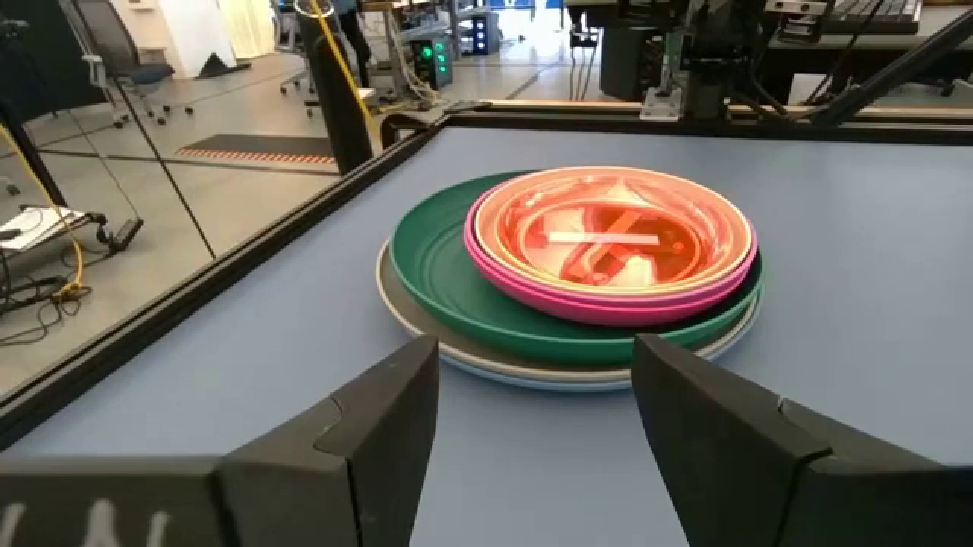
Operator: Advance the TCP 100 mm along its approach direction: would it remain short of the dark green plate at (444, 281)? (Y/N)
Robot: Y
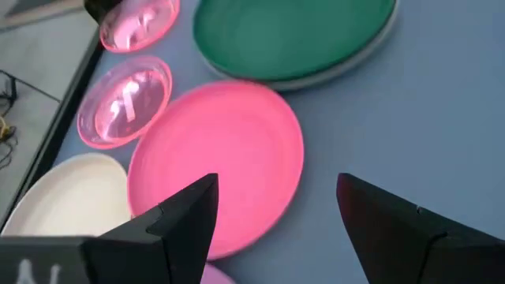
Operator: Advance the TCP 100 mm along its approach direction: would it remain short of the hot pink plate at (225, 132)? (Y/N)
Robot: Y
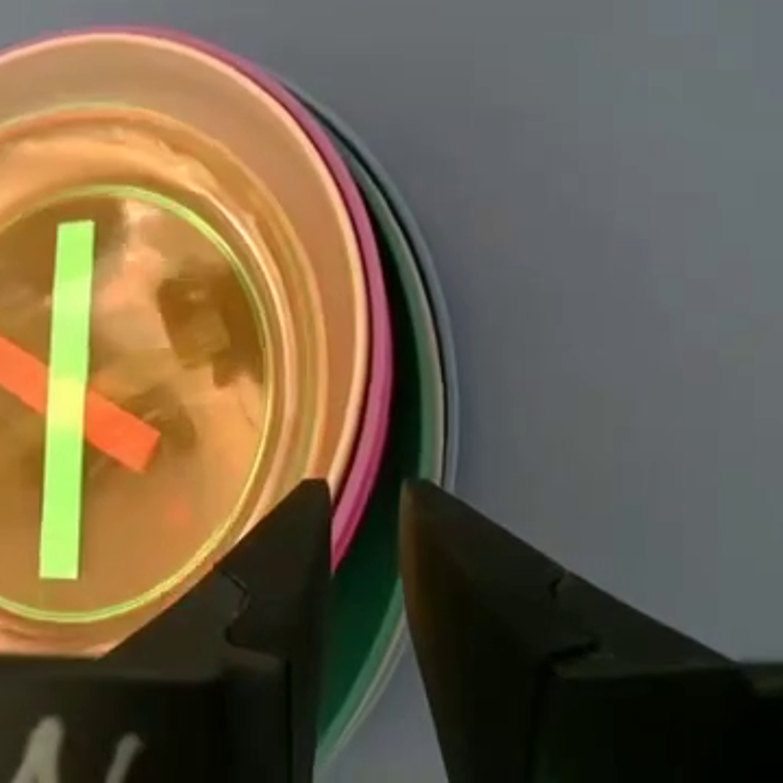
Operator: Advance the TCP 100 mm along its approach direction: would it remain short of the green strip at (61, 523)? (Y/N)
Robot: N
